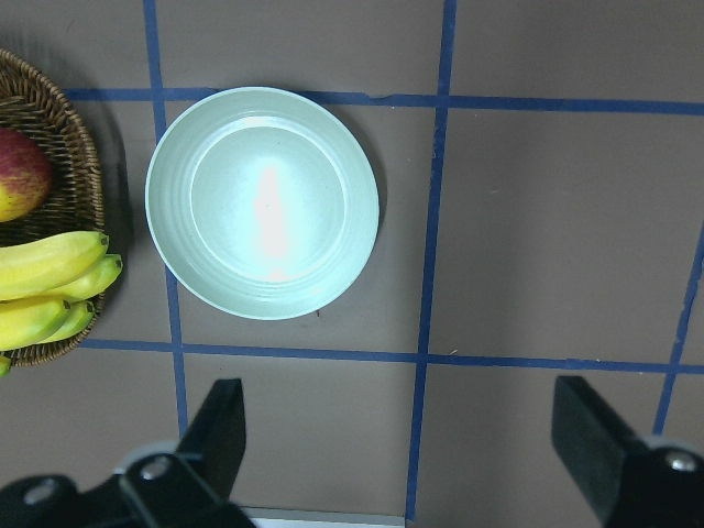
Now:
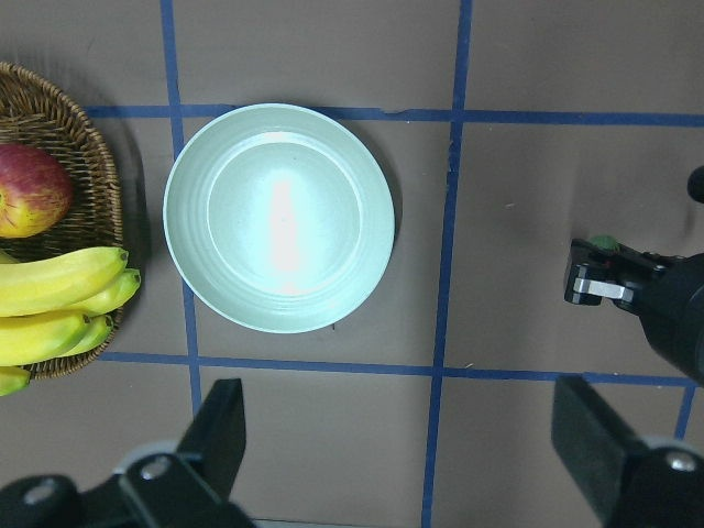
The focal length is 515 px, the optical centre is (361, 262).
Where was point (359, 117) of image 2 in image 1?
[343, 101]
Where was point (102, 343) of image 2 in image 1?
[84, 330]
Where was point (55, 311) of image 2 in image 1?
[35, 297]
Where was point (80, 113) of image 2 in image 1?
[60, 95]
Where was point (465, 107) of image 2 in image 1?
[451, 93]
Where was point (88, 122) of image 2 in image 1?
[68, 104]
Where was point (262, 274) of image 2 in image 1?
[246, 260]
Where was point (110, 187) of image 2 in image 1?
[91, 171]
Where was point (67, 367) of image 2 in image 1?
[48, 354]
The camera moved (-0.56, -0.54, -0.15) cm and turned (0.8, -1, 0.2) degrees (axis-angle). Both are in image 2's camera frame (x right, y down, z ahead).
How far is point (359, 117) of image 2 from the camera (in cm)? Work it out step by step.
In image 1: (343, 101)
Lens distortion: small
With the camera's turn undone = (343, 101) rotated by (-0.8, 1, -0.2) degrees = (352, 109)
Shift in y = 109 - 117 = -8 px, too small to triangulate
Depth by eye: about 43.2 cm
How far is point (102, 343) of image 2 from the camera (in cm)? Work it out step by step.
In image 1: (84, 330)
Lens distortion: small
With the camera's turn undone = (84, 330) rotated by (-0.8, 1, -0.2) degrees = (95, 338)
Shift in x = 95 - 102 = -7 px, too small to triangulate
Depth by eye: about 46.6 cm
